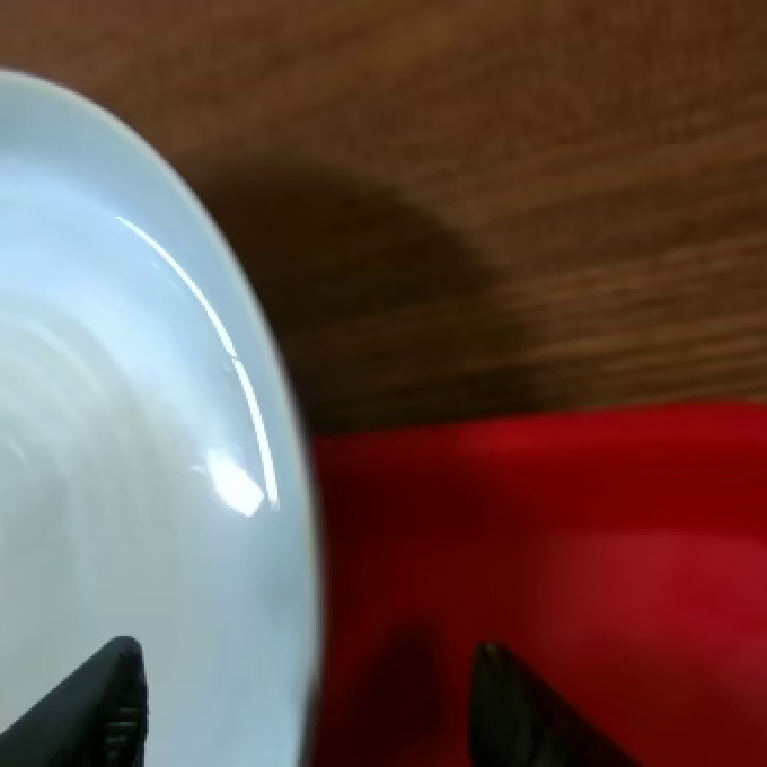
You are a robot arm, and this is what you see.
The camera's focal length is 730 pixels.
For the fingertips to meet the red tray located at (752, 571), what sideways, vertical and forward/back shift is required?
It's 6.1 centimetres to the right, 0.9 centimetres up and 0.9 centimetres forward.

